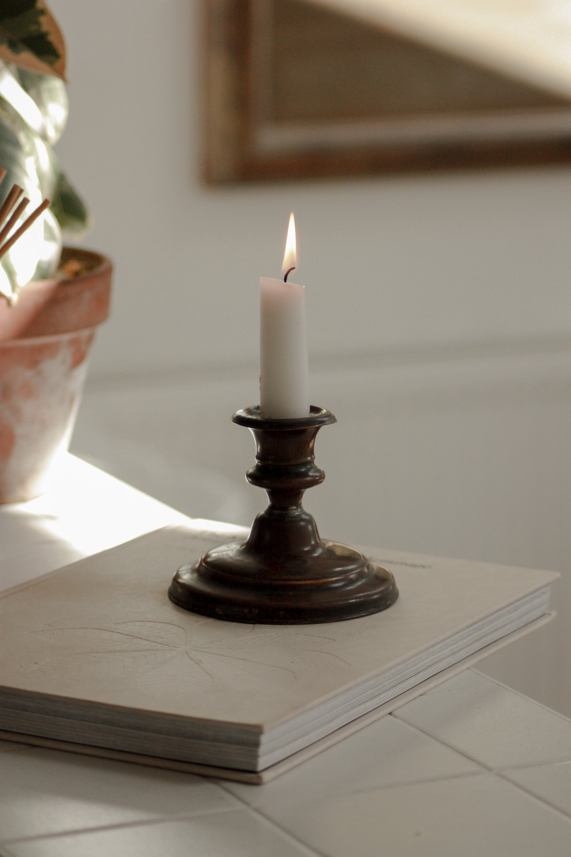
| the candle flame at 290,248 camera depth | 717 millimetres |
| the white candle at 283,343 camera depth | 691 millimetres |
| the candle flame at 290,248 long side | 28 millimetres |
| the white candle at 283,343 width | 21 millimetres |
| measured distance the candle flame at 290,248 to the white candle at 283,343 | 53 millimetres |
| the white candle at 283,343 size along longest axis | 93 millimetres |
